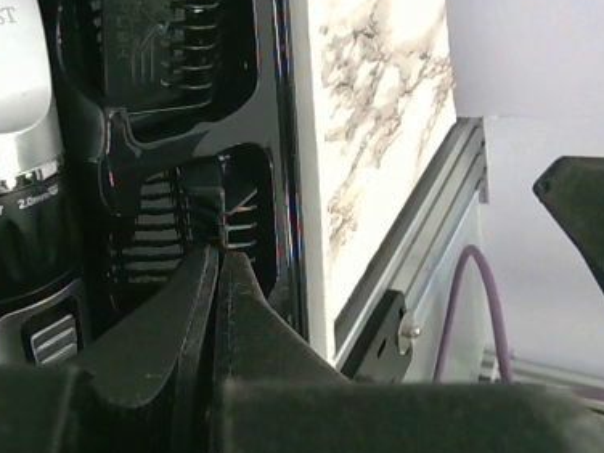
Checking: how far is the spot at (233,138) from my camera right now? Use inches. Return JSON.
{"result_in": 6.6}
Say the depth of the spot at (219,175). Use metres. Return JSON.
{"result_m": 0.165}
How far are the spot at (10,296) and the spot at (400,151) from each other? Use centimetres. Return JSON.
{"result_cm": 34.2}
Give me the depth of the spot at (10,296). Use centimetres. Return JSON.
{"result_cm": 11.6}
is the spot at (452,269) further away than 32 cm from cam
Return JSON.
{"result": true}
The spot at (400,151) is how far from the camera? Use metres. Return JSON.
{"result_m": 0.429}
